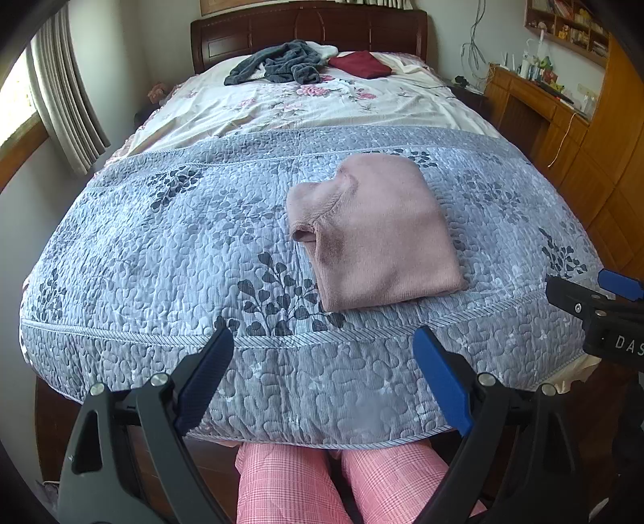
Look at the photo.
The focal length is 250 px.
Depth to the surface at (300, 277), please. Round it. Around 39 centimetres
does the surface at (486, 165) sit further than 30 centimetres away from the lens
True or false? True
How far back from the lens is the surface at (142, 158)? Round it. Around 63 centimetres
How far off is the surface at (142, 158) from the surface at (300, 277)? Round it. Around 75 centimetres
